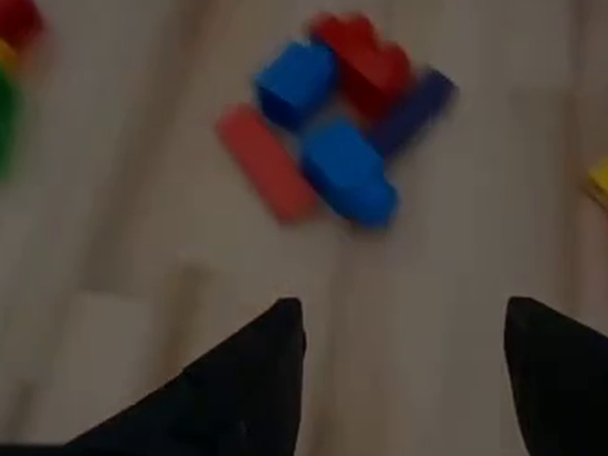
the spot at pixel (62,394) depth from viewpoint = 30.9 centimetres
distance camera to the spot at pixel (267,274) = 33.1 centimetres
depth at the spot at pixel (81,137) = 37.1 centimetres
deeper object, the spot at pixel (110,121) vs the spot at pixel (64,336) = The spot at pixel (110,121)
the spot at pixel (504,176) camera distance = 35.1 centimetres
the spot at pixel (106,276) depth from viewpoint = 33.4 centimetres
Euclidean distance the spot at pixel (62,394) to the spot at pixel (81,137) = 15.3 centimetres
